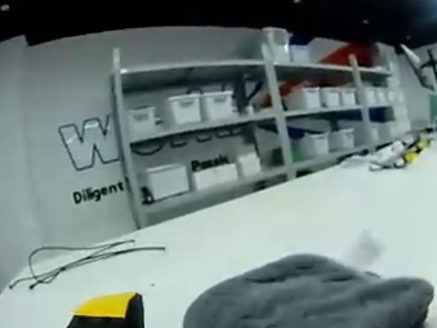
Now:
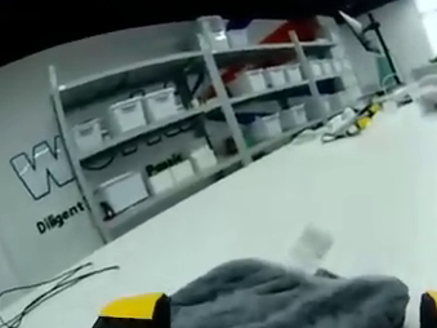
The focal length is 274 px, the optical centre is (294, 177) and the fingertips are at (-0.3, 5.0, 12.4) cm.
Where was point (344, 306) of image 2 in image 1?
[387, 294]
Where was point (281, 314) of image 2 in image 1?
[340, 295]
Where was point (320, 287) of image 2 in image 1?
[369, 281]
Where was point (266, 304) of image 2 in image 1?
[327, 288]
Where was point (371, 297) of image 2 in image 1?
[407, 290]
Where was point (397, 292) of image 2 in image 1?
[425, 289]
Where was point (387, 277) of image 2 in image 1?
[419, 278]
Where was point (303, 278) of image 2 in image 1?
[357, 273]
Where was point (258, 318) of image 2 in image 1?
[322, 296]
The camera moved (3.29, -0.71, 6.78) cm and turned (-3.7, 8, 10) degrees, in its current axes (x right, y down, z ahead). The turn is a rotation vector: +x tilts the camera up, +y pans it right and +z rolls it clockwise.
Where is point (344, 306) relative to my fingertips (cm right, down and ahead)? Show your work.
In image 1: (387, 294)
Lens distortion: large, but it has little effect on this depth
With the camera's turn undone = (387, 294) rotated by (3.7, -8, -10) degrees = (361, 256)
Shift in y = 256 - 306 = -50 px
Pixels from centre = 256 - 177 = 79 px
Depth = (focal length * move down - pixels from centre * move ahead) / shift = (274 * (-0.71) - 79 * 6.78) / (-50) = (-194.54 - 535.62) / (-50) = -730.16 / (-50) = 14.6 cm
Right of the camera ~ 3.0 cm
Down from the camera ~ 7.6 cm
From the fingertips = (right, down, depth) - fingertips = (3.0, 7.6, 14.6) - (-0.3, 5.0, 12.4) = (3.3, 2.6, 2.2) cm
Between the fingers? no
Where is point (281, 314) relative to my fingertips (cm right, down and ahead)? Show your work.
In image 1: (340, 295)
Lens distortion: large, but it has little effect on this depth
With the camera's turn undone = (340, 295) rotated by (3.7, -8, -10) degrees = (318, 267)
Shift in y = 267 - 314 = -47 px
Pixels from centre = 267 - 177 = 90 px
Depth = (focal length * move down - pixels from centre * move ahead) / shift = (274 * (-0.71) - 90 * 6.78) / (-47) = (-194.54 - 610.2) / (-47) = -804.74 / (-47) = 17.1 cm
Right of the camera ~ -0.9 cm
Down from the camera ~ 9.4 cm
From the fingertips = (right, down, depth) - fingertips = (-0.9, 9.4, 17.1) - (-0.3, 5.0, 12.4) = (-0.6, 4.4, 4.7) cm
Between the fingers? no
